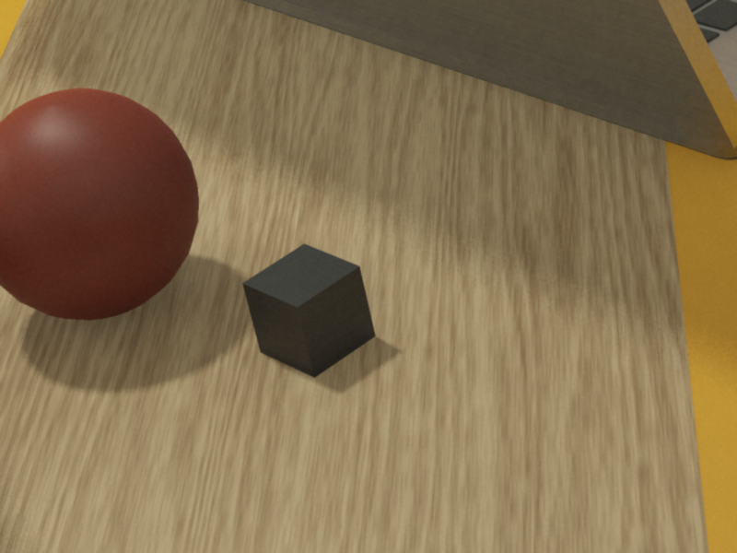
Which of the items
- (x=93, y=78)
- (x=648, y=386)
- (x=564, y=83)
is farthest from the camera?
(x=93, y=78)

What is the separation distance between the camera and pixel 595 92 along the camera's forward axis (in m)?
0.685

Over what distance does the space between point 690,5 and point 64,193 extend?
0.229 m

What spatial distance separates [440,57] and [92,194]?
0.174 metres

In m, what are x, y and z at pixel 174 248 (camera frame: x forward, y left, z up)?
(0.629, 0.055, 0.008)

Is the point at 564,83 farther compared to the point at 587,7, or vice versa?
the point at 564,83

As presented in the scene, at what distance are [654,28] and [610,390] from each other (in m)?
0.113

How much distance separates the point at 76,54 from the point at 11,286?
0.669 feet

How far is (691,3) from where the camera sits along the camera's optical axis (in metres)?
0.724

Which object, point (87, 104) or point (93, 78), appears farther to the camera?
point (93, 78)

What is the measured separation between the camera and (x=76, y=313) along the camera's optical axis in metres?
0.632

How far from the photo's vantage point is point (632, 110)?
67.7 centimetres

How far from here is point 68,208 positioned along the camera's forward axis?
61.0cm

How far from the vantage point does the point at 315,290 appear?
0.598 m

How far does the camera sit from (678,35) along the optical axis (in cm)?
62.0

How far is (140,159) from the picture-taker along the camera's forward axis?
2.027 feet

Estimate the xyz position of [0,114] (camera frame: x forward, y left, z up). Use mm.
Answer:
(783, 129, 57)

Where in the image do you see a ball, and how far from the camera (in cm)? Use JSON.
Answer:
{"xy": [92, 204], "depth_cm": 61.0}
